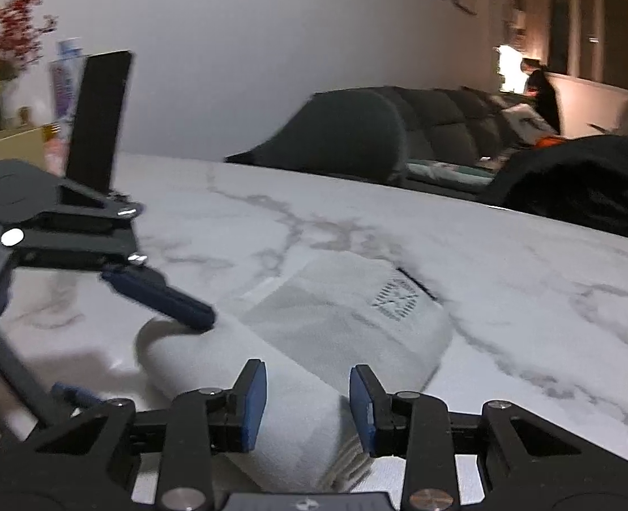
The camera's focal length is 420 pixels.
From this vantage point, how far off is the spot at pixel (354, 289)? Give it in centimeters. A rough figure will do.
Roughly 21 cm

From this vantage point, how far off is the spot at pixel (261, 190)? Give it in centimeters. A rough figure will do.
Roughly 53 cm

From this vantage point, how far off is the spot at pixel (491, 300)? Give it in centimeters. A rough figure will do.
Roughly 29 cm

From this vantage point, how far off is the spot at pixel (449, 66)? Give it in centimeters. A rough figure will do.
Roughly 253 cm

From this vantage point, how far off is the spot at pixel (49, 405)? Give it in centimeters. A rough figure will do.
Roughly 12 cm

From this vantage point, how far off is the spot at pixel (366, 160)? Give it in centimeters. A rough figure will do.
Roughly 112 cm

